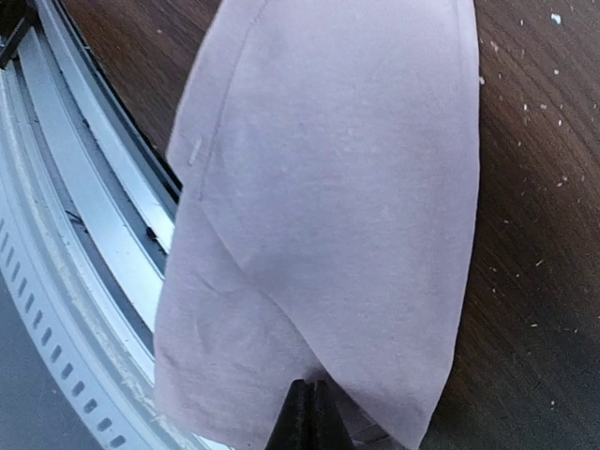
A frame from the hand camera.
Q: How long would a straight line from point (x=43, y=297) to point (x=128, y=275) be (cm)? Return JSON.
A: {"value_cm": 6.8}
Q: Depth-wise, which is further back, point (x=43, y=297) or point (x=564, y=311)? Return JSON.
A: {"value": "point (x=43, y=297)"}
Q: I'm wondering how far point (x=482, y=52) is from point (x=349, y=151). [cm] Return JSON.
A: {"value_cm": 6.2}
